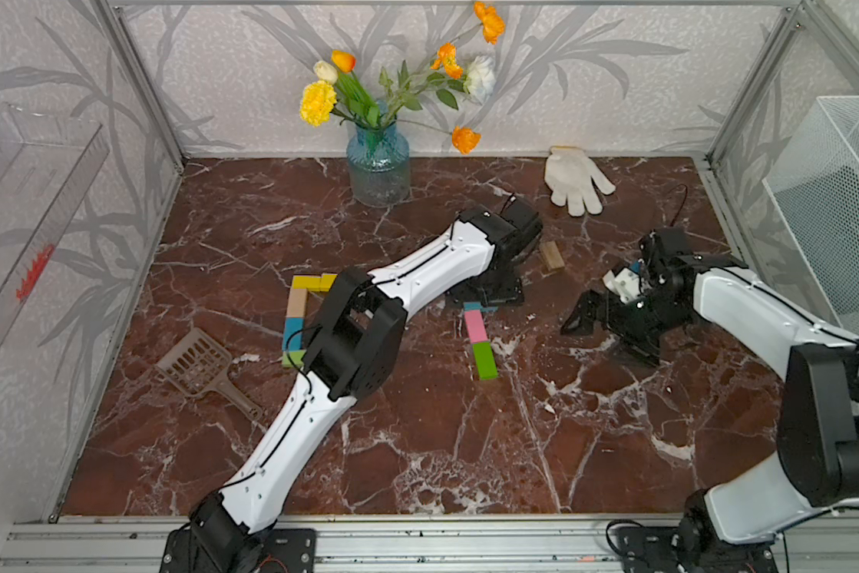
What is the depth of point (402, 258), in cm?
67.4
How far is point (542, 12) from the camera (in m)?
1.021
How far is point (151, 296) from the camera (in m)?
1.020
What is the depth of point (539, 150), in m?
1.273
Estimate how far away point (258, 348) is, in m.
0.955
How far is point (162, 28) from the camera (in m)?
1.033
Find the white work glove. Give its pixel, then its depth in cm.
(573, 180), 118.6 cm
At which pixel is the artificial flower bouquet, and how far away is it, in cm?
(341, 91), 101.6 cm
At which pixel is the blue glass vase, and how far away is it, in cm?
(381, 151), 110.8 cm
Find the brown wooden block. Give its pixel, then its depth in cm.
(553, 260), 105.1 cm
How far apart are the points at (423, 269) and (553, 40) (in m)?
0.613
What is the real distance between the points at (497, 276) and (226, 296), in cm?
49.3
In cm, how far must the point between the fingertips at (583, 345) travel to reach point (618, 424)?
12.8
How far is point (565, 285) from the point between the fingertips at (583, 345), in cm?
16.0
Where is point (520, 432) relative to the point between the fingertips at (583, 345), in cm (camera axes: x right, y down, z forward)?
-10.5, 12.7, -2.7
